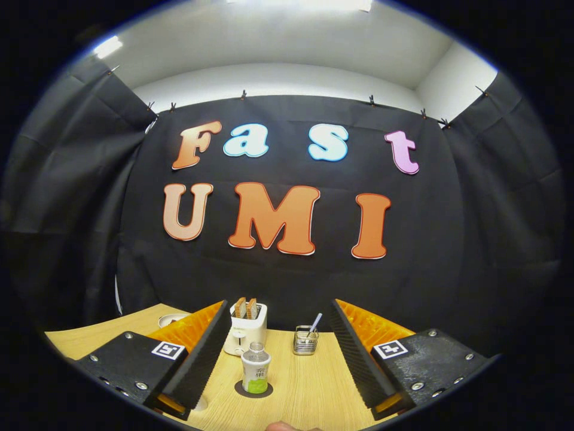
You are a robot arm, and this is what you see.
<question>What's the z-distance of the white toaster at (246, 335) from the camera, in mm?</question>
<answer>428 mm</answer>
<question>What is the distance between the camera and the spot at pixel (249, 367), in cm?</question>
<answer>24.5 cm</answer>
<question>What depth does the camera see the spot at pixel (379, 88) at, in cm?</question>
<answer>134.8 cm</answer>
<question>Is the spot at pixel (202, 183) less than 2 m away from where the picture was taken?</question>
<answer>yes</answer>
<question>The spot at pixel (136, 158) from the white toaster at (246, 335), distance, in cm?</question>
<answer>131.1 cm</answer>
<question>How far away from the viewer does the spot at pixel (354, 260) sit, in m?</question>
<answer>0.701 m</answer>
